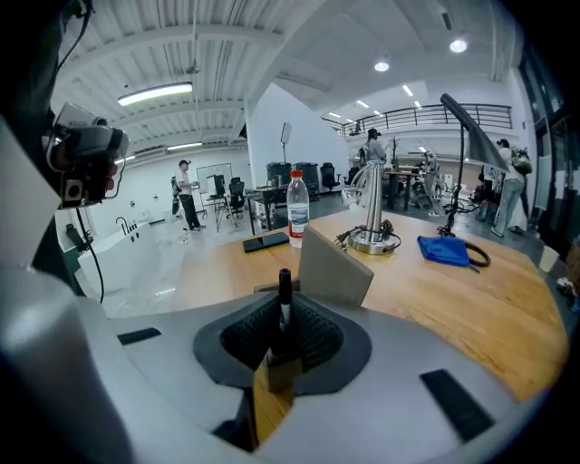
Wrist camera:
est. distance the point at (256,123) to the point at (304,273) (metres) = 3.45
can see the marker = True.
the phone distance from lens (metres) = 0.47
